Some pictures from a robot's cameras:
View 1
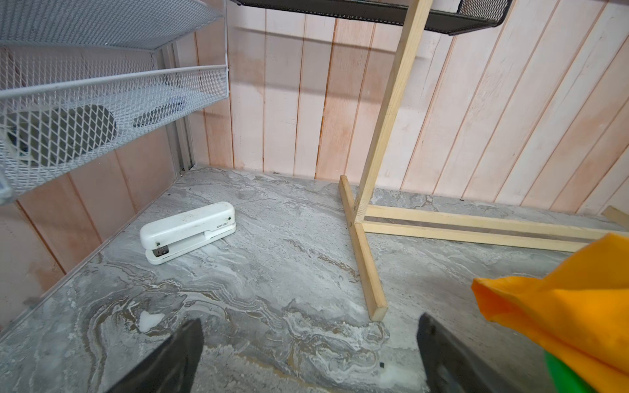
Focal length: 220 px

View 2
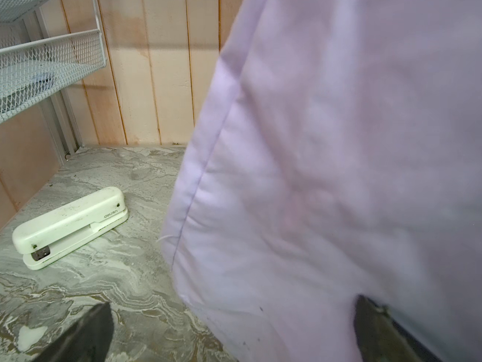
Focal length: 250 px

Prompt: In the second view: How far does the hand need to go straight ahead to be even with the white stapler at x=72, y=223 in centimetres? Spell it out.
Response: fourteen centimetres

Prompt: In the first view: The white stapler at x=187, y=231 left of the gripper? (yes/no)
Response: yes

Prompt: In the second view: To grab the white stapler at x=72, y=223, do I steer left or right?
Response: left

